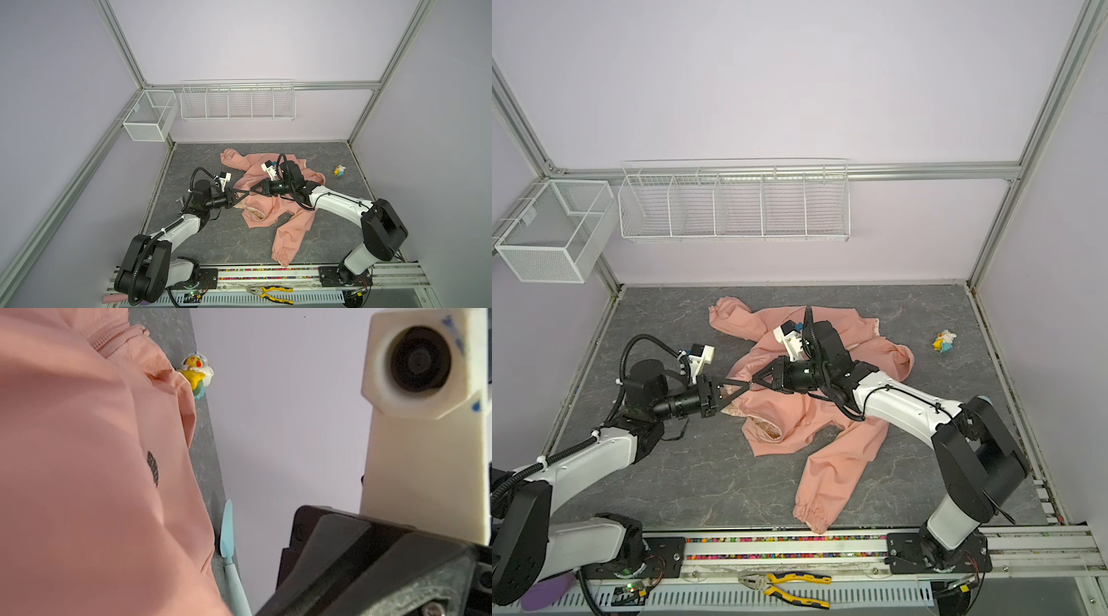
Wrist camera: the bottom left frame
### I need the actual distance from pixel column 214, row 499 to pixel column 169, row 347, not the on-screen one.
About 22.4 centimeters

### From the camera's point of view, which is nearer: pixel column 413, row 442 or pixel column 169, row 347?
Pixel column 413, row 442

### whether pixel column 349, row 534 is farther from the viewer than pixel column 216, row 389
No

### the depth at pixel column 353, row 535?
About 15.1 centimeters

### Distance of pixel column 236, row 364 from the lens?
About 79.3 centimeters

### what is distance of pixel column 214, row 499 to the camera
About 68.2 centimeters

